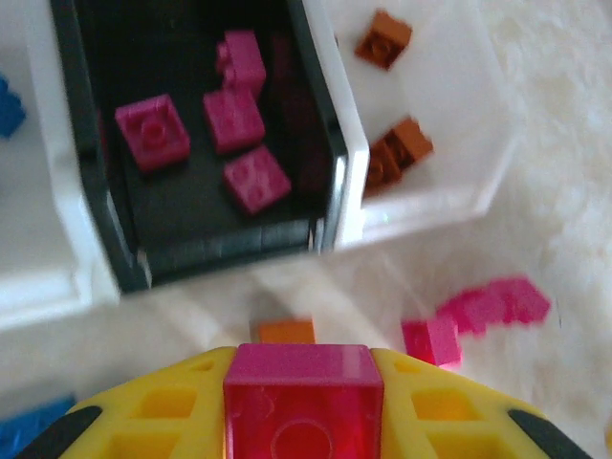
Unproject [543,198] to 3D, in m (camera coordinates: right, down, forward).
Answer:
(0.215, -0.030, 0.328)

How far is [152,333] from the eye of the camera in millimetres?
217

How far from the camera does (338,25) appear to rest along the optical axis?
0.299 meters

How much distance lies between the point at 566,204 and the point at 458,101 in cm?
16.4

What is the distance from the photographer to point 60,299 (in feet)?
0.581

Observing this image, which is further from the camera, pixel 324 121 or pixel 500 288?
pixel 500 288

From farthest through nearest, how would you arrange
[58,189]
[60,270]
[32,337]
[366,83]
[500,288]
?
[366,83] → [500,288] → [32,337] → [60,270] → [58,189]

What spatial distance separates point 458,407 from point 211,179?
206 millimetres

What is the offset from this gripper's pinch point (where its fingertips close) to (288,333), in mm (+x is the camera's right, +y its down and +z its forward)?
(-7, 21, 114)

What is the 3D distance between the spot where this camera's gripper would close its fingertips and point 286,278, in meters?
0.154

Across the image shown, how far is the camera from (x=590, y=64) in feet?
1.269

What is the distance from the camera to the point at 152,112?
219 millimetres

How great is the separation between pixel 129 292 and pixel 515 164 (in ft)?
1.052

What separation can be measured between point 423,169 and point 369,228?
0.317 feet

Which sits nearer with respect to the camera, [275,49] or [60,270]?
[60,270]

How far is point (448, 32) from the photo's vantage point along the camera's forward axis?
255mm

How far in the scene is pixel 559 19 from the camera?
15.31 inches

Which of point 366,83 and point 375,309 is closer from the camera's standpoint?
point 375,309

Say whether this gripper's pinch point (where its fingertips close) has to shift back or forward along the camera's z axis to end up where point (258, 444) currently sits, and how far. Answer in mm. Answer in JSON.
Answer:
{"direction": "back", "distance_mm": 24}

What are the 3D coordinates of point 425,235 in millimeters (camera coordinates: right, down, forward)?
(95, 2, 285)

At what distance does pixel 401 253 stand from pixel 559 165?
19.4cm

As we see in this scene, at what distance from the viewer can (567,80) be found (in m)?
0.371

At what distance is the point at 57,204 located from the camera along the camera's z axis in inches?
5.81

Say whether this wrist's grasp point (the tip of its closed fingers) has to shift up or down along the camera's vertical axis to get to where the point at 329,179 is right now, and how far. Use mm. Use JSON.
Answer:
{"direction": "up", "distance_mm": 62}

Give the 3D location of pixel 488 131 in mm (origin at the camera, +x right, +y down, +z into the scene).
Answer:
(121, -65, 240)

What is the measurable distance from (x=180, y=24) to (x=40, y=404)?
0.788ft

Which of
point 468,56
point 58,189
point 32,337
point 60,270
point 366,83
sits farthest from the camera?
point 366,83
